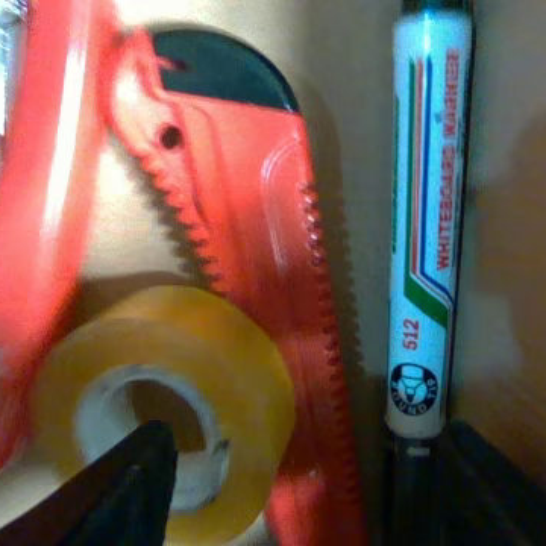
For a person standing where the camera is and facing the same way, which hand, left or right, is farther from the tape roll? right
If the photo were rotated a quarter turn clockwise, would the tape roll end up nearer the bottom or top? top
